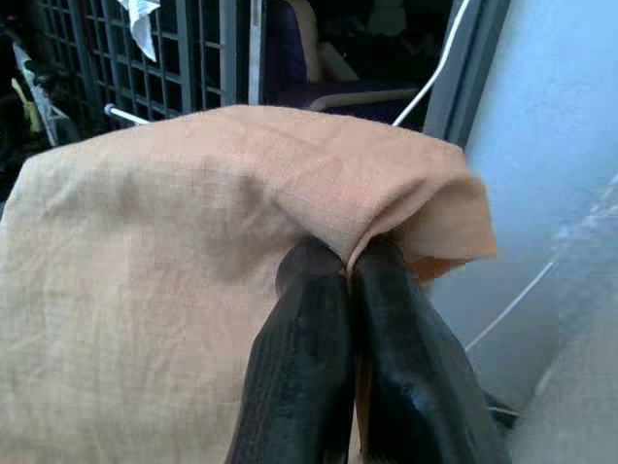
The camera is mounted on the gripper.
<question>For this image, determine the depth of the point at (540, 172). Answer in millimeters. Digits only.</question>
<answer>730</answer>
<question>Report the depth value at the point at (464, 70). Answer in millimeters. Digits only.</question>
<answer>711</answer>
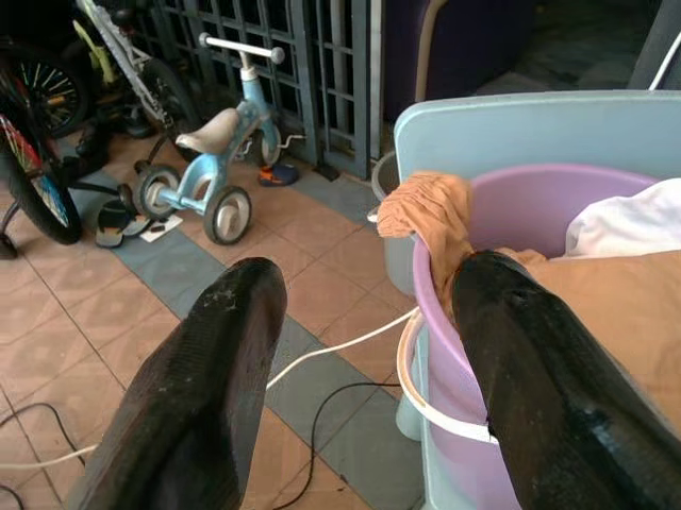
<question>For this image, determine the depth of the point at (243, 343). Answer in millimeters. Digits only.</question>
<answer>69</answer>
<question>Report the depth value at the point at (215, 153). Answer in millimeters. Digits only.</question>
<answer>1270</answer>
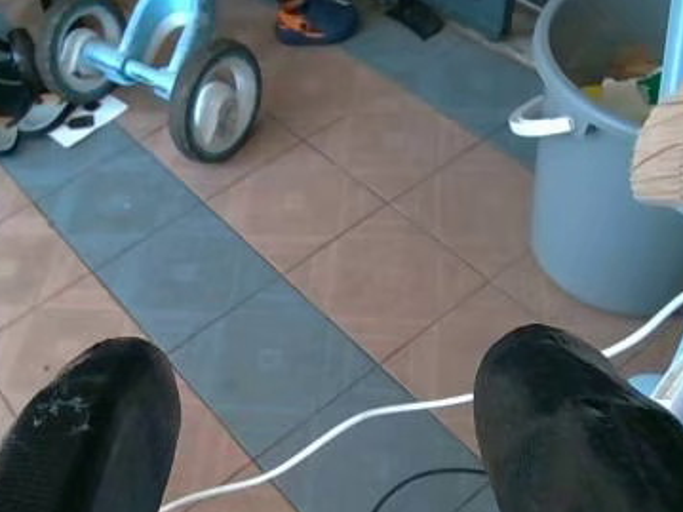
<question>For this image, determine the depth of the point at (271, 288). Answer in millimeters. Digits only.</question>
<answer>1041</answer>
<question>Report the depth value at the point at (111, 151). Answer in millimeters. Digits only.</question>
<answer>1231</answer>
